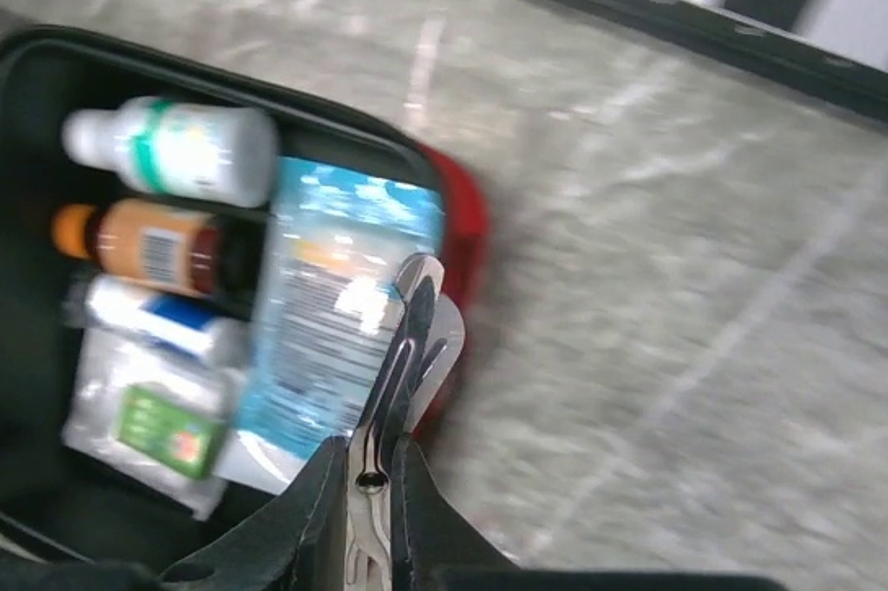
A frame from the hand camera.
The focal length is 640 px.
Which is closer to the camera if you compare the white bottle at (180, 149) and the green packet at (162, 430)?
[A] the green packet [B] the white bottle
B
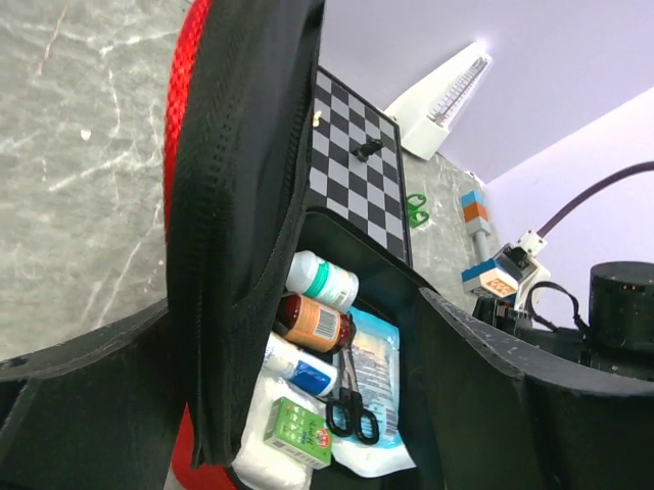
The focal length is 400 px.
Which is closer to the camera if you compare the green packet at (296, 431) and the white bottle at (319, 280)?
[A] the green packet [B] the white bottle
A
